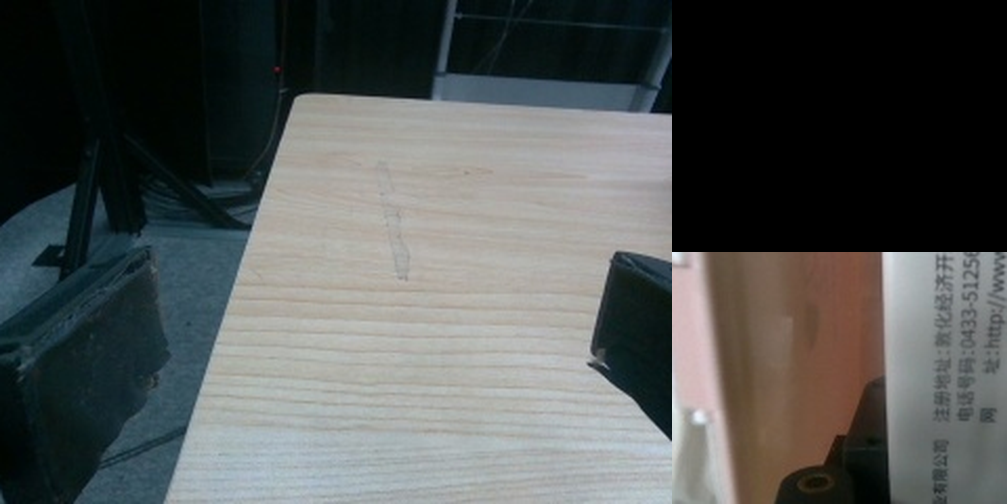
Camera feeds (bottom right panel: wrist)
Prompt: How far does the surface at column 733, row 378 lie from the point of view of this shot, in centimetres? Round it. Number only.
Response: 11

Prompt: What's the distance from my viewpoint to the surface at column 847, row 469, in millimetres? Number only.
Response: 80

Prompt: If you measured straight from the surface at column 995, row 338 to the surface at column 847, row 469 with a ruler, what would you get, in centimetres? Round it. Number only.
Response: 4

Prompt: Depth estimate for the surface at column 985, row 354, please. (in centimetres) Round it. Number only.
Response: 6

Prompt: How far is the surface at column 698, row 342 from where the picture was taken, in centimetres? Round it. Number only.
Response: 11

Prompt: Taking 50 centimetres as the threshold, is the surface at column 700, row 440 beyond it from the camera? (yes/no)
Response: no

